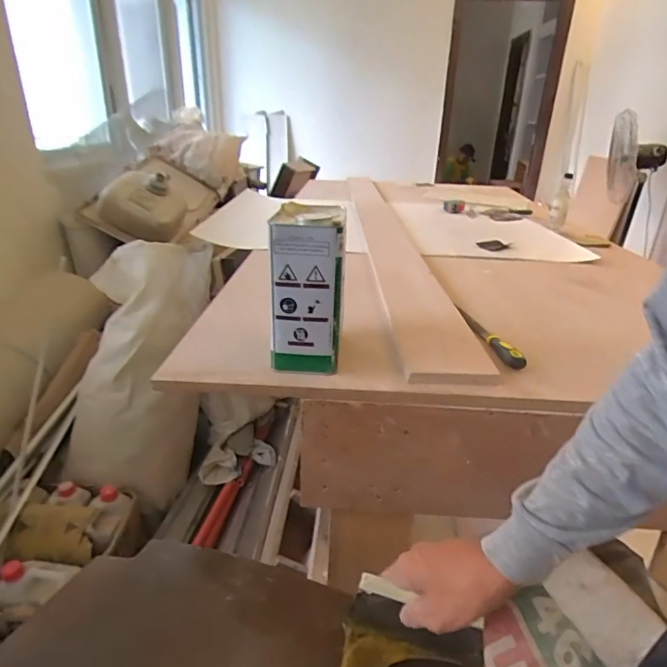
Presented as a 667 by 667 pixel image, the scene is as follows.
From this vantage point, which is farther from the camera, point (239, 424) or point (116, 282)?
point (239, 424)

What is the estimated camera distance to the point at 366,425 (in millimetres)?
704

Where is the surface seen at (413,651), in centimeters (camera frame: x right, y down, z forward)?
(8.6, 34.1, 49.7)

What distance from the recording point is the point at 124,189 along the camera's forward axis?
2.017 m

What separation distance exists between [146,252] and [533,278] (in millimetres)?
1091

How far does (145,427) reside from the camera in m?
1.385

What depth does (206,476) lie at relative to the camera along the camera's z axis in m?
1.488

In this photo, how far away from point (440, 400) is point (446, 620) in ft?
1.052

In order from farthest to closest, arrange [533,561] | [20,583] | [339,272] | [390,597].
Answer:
[20,583] → [339,272] → [390,597] → [533,561]

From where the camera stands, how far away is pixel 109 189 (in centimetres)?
194.7

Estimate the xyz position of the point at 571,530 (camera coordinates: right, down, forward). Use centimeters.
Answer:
(19.9, 16.4, 38.6)

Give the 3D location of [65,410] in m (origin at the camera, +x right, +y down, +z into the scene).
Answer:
(-0.825, 0.238, 1.423)

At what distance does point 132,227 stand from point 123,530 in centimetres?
142.1

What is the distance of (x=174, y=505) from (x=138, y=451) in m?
0.209

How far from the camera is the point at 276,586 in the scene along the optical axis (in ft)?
1.835

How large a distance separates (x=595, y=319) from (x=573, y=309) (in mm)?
66

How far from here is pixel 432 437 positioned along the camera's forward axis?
70.7cm

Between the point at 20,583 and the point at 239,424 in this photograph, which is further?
the point at 239,424

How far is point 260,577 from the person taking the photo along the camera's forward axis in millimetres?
569

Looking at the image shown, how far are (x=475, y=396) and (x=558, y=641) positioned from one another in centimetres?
54.3

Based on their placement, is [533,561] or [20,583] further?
[20,583]

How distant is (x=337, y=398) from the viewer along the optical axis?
68.5 centimetres

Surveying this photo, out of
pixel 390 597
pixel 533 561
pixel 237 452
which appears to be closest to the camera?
pixel 533 561
